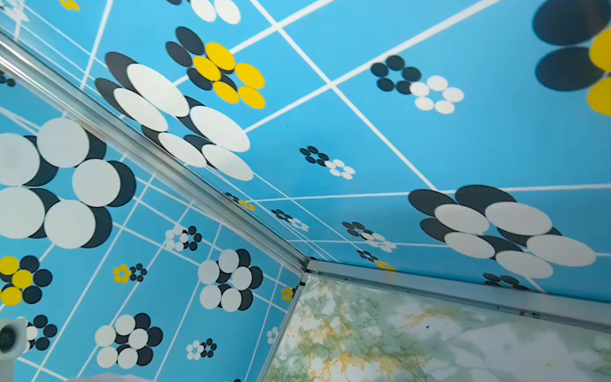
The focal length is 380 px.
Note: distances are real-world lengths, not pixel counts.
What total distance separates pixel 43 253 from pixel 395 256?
574mm

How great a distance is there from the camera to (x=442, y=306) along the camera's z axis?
0.54 metres

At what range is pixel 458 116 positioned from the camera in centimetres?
31.9

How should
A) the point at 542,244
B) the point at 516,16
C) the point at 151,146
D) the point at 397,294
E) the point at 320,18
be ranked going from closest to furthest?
the point at 516,16 < the point at 320,18 < the point at 542,244 < the point at 397,294 < the point at 151,146

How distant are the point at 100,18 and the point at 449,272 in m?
0.55

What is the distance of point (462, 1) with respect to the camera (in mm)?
243

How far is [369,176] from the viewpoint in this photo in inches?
17.71

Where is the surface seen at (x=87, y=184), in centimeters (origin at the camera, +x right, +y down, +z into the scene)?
(-37.9, -1.1, 61.4)

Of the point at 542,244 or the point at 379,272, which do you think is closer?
the point at 542,244

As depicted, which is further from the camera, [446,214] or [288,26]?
[446,214]

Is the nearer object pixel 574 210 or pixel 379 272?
pixel 574 210

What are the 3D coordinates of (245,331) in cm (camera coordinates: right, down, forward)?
(-12.9, 28.7, 78.2)

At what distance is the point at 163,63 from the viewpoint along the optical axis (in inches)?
16.92

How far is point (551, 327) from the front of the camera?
0.44 m

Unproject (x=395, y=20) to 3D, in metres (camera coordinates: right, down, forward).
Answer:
(0.057, -0.105, 0.271)

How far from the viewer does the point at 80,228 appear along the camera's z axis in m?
0.60

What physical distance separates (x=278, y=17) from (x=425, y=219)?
28.8cm

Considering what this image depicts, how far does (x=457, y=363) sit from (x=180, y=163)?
1.733ft

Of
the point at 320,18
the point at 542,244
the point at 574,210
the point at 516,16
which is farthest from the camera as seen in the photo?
the point at 542,244

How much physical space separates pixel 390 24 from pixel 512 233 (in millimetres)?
260

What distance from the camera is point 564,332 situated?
0.43 metres

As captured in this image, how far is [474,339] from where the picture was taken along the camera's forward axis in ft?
1.58
